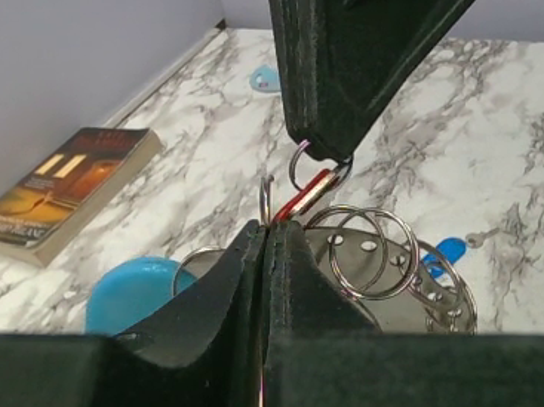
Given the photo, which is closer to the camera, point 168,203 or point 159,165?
point 168,203

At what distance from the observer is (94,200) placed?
624 mm

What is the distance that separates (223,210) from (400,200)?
176 mm

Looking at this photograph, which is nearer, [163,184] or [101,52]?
[163,184]

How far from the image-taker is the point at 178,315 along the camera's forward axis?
0.288 ft

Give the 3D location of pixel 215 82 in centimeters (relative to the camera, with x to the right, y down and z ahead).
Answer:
(-7.7, -16.7, 79.3)

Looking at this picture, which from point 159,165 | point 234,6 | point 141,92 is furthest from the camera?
point 234,6

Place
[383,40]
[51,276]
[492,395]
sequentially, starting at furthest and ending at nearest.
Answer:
[51,276] → [383,40] → [492,395]

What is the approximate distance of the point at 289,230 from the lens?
135 mm

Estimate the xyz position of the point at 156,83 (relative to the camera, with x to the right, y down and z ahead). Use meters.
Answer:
(-0.166, -0.173, 0.831)

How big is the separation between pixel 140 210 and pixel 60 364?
0.597 metres

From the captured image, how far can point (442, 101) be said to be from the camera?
2.115ft

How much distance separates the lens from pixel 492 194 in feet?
1.706

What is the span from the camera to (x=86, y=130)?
737 mm

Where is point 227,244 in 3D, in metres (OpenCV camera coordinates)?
(-0.041, 0.038, 0.551)

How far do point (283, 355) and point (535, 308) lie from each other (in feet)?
1.452

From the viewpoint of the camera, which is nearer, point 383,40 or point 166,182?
point 383,40

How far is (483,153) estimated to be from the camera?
56.4 centimetres

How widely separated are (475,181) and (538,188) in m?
0.056

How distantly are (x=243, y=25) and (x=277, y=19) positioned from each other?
86.4cm

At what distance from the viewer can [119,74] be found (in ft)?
2.619

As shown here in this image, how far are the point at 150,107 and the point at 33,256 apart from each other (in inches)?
11.08

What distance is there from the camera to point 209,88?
78.5 cm
